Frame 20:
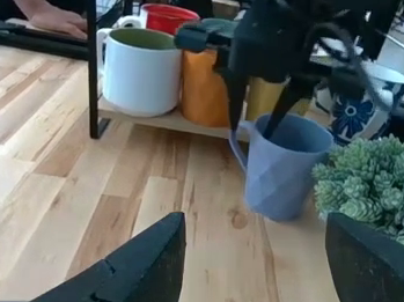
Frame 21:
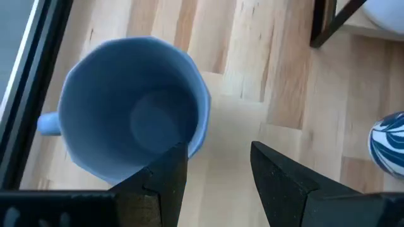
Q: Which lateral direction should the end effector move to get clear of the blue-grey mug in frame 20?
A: left
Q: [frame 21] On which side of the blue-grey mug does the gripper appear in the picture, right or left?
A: right
